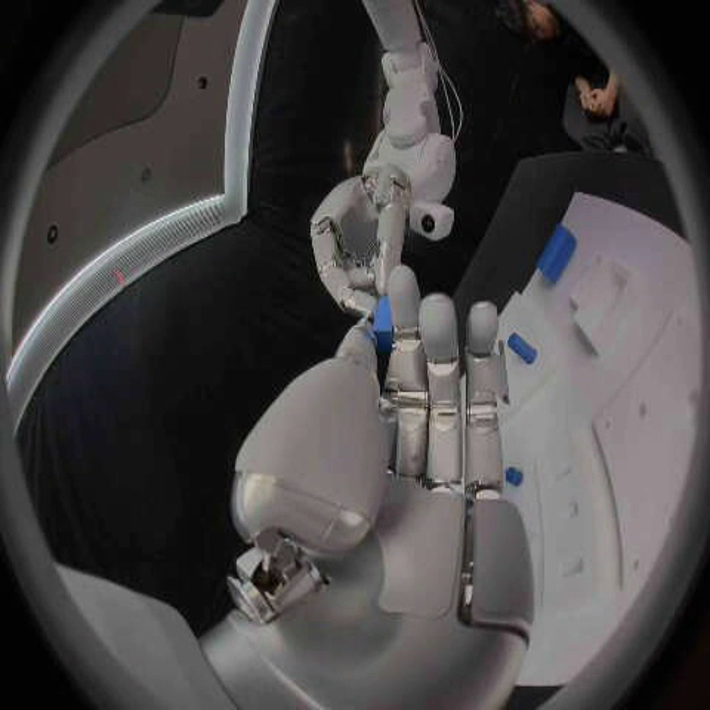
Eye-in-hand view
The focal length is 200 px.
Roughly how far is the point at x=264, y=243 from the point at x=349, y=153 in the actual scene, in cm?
77.1 cm.

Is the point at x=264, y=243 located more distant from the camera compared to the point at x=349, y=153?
Yep.

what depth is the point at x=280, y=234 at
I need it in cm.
132.7 cm.

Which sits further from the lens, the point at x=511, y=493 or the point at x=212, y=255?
The point at x=212, y=255.

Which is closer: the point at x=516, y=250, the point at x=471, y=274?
The point at x=516, y=250.

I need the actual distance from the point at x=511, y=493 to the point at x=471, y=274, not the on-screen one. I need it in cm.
55.1 cm.

